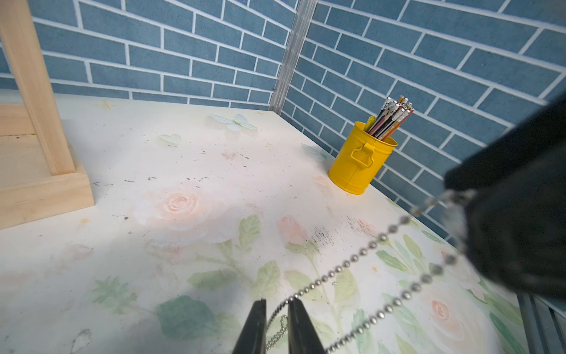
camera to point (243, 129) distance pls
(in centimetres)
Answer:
It's 46.5 centimetres away.
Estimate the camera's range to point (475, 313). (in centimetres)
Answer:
Somewhere near 28.8 centimetres.
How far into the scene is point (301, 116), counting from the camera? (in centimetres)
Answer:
64.1 centimetres, roughly.
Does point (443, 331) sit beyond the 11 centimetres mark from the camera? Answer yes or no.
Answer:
Yes
